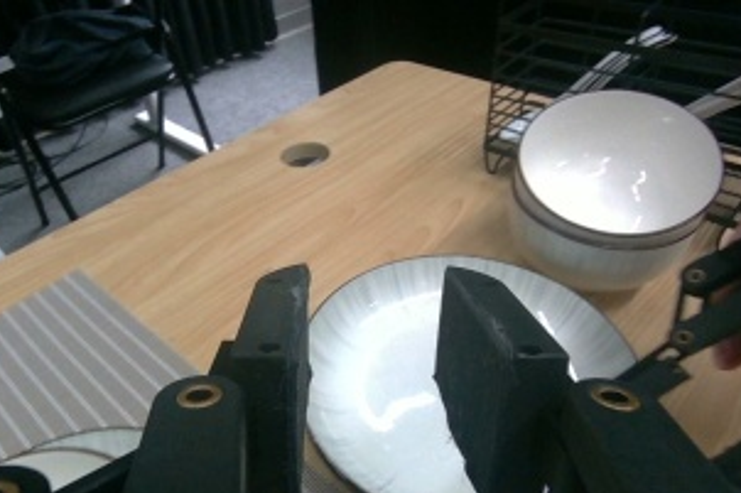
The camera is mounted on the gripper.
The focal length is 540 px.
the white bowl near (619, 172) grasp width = 11.5cm.
